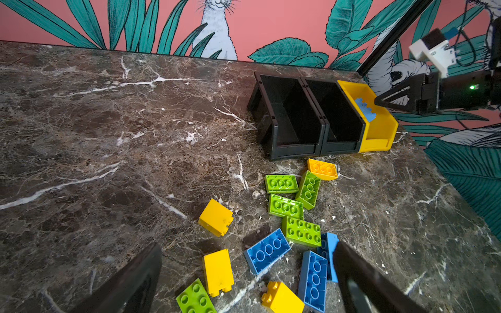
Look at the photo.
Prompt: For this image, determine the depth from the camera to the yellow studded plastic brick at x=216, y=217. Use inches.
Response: Around 9.9in

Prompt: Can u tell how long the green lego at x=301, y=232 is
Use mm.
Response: Around 66mm

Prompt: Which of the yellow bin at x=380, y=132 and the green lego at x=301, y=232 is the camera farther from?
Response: The yellow bin

